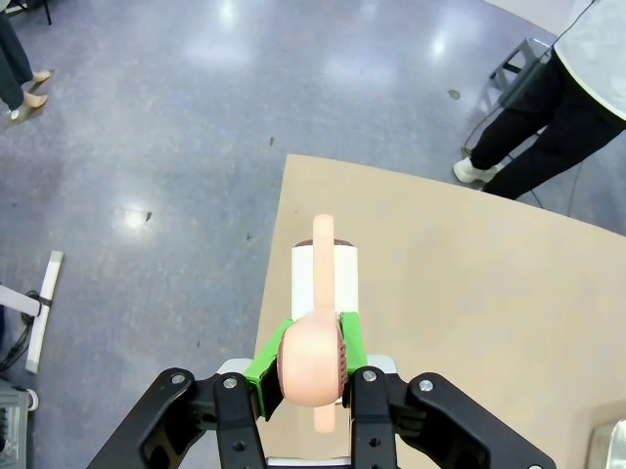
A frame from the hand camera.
Question: Please tell me the depth of the point at (461, 17) as seen from the camera. Use m.
Answer: 2.16

Question: Please tell me the depth of the point at (504, 136) as seen from the camera. Use m.
Answer: 1.23

Question: Please tell me the depth of the point at (324, 437) as seen from the camera. Use m.
Answer: 0.34

Question: Please tell me the depth of the point at (503, 270) as seen from the camera. Use m.
Answer: 0.45

Question: Please tell me the depth of the point at (224, 215) as seen from the camera. Use m.
Answer: 1.35

